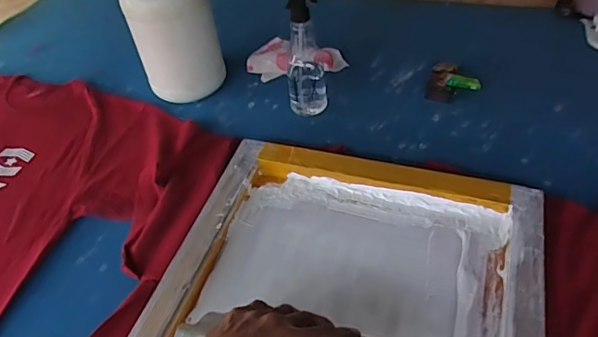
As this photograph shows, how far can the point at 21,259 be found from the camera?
0.725 m

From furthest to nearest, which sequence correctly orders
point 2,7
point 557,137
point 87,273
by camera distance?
point 2,7 → point 557,137 → point 87,273

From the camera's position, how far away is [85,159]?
2.821ft

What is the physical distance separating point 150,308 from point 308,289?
20.2 cm

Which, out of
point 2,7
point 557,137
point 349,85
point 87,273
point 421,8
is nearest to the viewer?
point 87,273

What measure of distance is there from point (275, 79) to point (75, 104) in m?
0.402

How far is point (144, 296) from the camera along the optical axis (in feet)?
2.078

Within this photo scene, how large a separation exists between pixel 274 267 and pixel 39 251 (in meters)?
0.357

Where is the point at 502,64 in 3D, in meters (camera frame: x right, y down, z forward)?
(0.395, -0.202, 0.936)

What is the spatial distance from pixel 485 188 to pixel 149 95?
68.8 centimetres

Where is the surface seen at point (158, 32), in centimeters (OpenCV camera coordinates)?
(-25.0, -24.2, 85.8)

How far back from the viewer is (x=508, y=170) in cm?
76.4

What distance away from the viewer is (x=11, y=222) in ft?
2.528

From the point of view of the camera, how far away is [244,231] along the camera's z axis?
2.352ft

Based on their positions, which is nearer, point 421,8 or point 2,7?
point 421,8

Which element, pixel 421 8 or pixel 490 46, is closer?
pixel 490 46

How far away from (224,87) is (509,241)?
60.1 centimetres

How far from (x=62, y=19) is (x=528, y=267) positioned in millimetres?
1277

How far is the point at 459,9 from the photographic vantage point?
1.128 metres

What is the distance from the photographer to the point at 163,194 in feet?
2.491

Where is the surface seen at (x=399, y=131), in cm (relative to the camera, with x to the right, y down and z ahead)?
(17.5, -6.4, 84.8)

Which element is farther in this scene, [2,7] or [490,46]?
[2,7]

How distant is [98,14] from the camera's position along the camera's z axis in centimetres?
135.6
